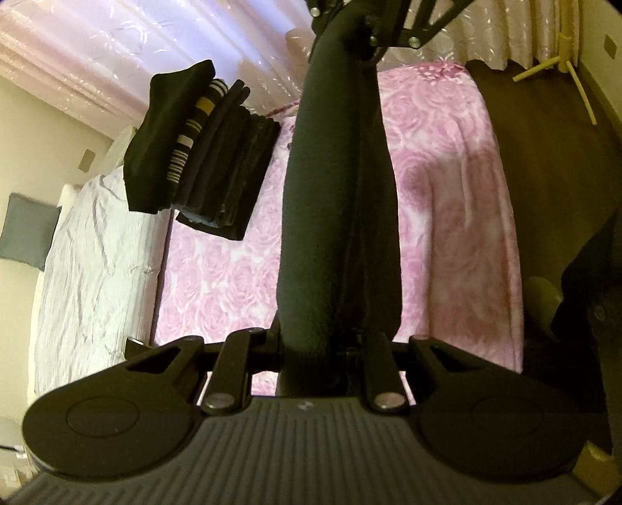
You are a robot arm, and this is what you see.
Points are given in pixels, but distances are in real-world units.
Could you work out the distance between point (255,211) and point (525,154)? 105.8 cm
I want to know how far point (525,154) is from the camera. 88.3 cm
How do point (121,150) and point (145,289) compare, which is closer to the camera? point (145,289)
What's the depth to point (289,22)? 105.4 cm
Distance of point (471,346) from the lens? 40.0 cm
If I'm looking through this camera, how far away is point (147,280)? 87.5 cm
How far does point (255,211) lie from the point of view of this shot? 76.2 cm
